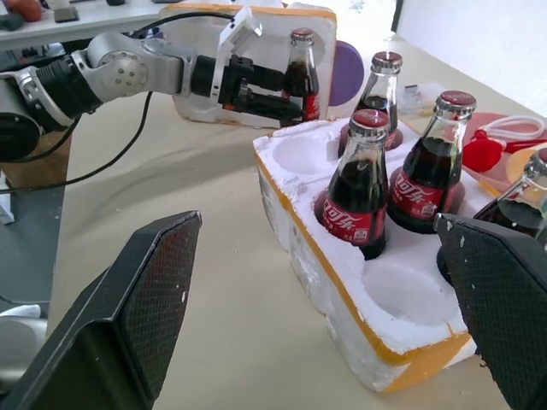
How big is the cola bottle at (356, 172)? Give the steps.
Physical span ≈ 10.6 cm
Edge pixels: (353, 244), (360, 110)
Apparent span = √((360 - 353)² + (244 - 110)²) = 134 px
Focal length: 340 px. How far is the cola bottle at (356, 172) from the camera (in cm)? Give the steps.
Depth = focal length · physical span / apparent span = 340 · 10.6 / 134 = 26.9 cm
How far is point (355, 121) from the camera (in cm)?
23.2
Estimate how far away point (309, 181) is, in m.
0.321
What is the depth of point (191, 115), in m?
0.562
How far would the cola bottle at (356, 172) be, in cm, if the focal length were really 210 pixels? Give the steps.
Depth = focal length · physical span / apparent span = 210 · 10.6 / 134 = 16.6 cm
